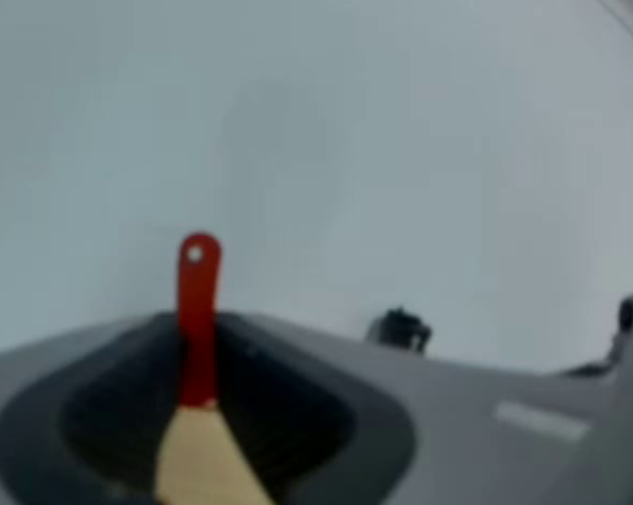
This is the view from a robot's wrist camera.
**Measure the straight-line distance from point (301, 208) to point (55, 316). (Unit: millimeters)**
443 millimetres

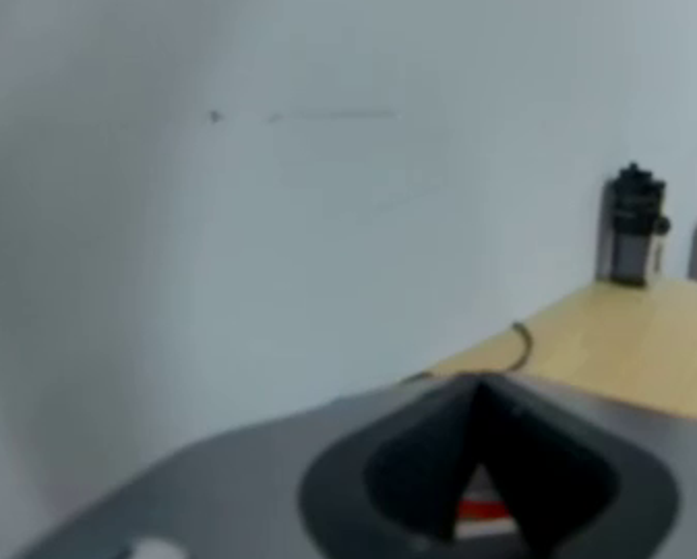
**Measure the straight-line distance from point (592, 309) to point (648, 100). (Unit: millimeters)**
446 millimetres

